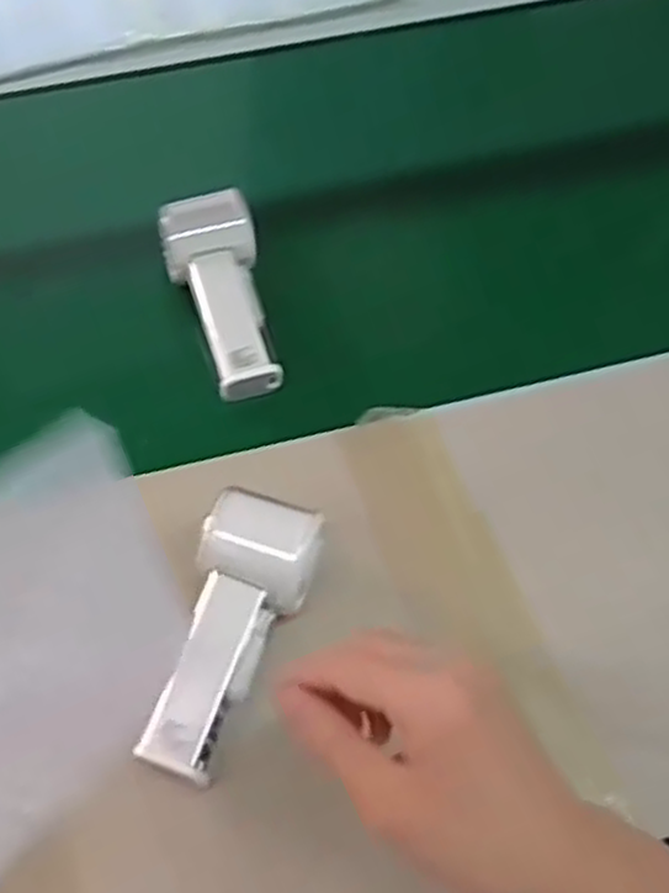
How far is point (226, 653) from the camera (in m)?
0.435
